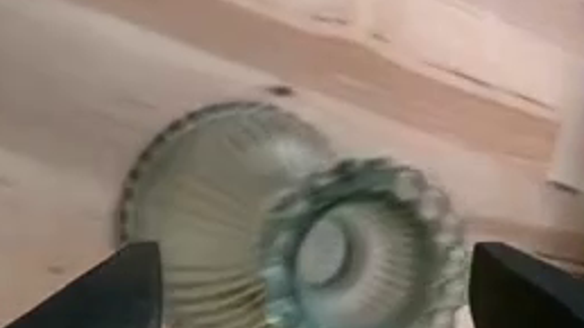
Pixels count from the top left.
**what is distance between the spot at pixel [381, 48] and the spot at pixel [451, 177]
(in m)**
Close to 0.05 metres.

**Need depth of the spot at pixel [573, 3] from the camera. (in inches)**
Estimated at 10 inches.

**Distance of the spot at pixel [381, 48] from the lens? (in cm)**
I'd estimate 23 centimetres.

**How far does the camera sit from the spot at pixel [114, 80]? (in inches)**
Roughly 8 inches.

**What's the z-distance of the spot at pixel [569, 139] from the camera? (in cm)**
Roughly 25 centimetres from the viewpoint.

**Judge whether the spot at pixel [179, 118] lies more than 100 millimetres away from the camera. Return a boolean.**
true

